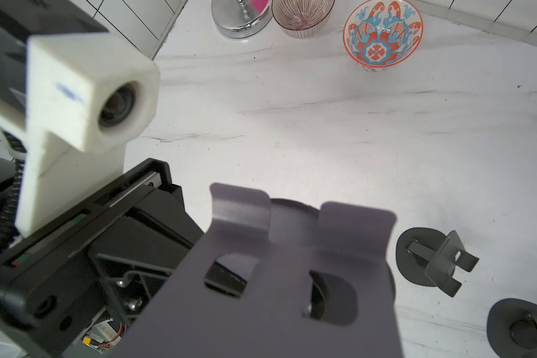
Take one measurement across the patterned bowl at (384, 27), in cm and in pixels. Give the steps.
True size ≈ 11.3 cm
Edges: (365, 2), (400, 61)
Size in the image = √((400 − 365)² + (61 − 2)²) = 69 px
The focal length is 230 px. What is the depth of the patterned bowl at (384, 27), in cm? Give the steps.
Depth = focal length × true size / size in the image = 230 × 11.3 / 69 = 37.7 cm
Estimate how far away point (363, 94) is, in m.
0.42
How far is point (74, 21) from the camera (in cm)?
7.1
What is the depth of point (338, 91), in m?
0.43
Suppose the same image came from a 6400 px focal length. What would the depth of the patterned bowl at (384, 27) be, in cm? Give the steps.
Depth = focal length × true size / size in the image = 6400 × 11.3 / 69 = 1048.1 cm
